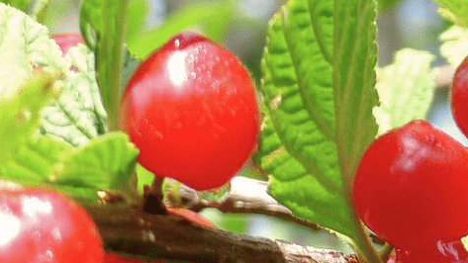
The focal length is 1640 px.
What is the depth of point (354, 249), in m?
0.160
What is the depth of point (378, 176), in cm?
14.9
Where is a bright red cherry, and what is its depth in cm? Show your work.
Location: (192, 111)
Opposite edges: (174, 36), (210, 188)
Size in the image = sqrt((210 - 174)**2 + (188 - 36)**2) = 156 px
Actual size ~ 1.4 cm
Depth = focal length * actual size / size in the image = 1640 * 1.4 / 156 = 14.7 cm
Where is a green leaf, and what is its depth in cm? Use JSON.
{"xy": [324, 74], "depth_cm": 14.1}
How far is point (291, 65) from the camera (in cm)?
14.0
